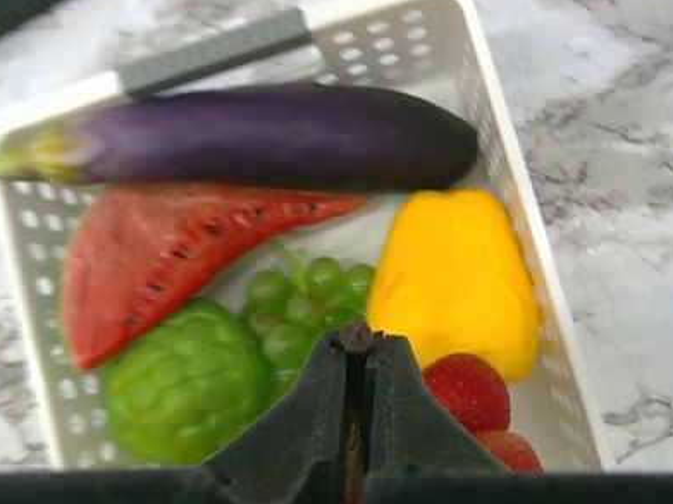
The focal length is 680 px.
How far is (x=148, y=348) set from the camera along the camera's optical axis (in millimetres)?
284

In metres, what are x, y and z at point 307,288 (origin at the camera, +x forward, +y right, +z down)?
(0.317, -0.013, 0.017)

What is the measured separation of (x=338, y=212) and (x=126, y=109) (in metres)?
0.103

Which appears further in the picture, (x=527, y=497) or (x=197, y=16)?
(x=197, y=16)

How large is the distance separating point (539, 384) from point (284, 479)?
0.839ft

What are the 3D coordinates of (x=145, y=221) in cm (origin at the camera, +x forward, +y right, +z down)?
(30.0, -8.2, -1.3)

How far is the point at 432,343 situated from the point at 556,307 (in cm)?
4.9

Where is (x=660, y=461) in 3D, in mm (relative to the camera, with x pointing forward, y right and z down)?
(304, 153, 100)

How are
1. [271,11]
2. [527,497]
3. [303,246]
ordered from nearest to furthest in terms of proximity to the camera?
[527,497] < [303,246] < [271,11]

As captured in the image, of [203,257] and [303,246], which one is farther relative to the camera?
[303,246]

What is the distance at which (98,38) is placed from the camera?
38.0 cm

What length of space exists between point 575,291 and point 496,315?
8.2cm

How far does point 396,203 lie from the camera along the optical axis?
0.331 m

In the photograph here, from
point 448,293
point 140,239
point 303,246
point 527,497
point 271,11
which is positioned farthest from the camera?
point 271,11

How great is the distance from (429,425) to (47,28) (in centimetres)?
37.2

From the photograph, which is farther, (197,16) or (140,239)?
(197,16)

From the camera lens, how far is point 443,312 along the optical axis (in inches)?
10.25

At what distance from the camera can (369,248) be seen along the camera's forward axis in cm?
33.5

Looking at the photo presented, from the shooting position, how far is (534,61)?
33.2cm

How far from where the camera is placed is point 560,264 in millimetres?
321

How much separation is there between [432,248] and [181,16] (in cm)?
20.1

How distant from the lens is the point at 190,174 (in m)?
0.281

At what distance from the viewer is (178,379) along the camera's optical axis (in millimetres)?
278
